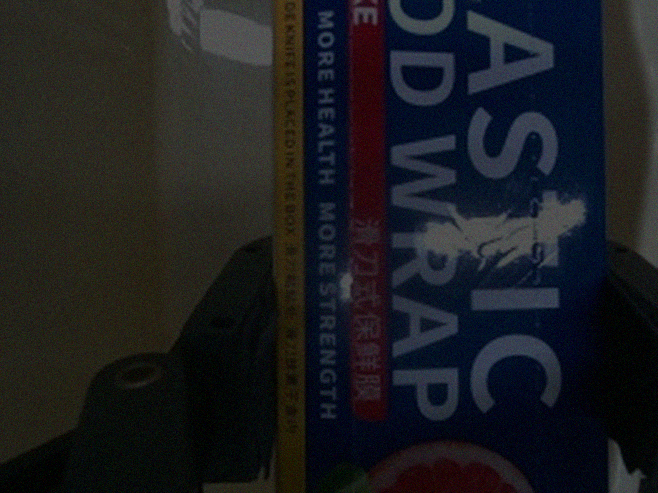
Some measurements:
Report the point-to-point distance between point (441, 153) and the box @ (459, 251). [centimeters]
About 1.5cm.
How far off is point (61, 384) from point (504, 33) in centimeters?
About 14.4cm.
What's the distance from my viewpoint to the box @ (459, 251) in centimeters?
About 8.3cm.
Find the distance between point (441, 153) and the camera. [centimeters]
About 8.3cm.
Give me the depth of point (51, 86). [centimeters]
About 15.2cm.
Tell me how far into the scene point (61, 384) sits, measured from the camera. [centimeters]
About 15.7cm.
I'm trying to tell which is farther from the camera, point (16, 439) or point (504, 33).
Point (16, 439).
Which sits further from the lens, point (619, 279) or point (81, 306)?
Point (81, 306).
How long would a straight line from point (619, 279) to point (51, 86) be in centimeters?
About 14.7cm.
